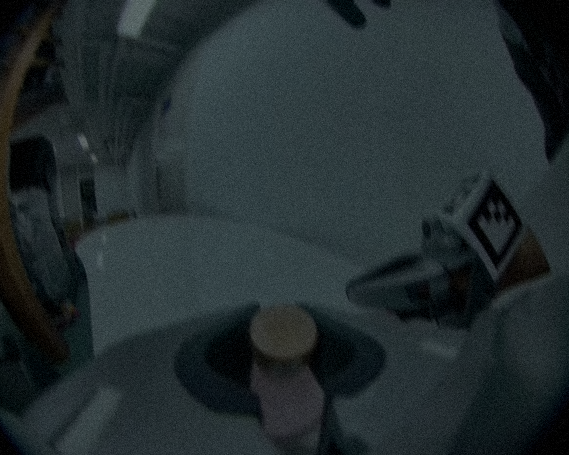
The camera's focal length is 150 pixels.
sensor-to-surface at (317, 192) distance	42 cm
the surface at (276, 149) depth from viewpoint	46 cm
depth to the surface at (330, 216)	42 cm
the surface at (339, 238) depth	41 cm
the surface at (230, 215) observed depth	64 cm
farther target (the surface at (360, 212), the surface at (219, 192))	The surface at (219, 192)
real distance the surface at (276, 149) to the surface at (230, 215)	35 cm
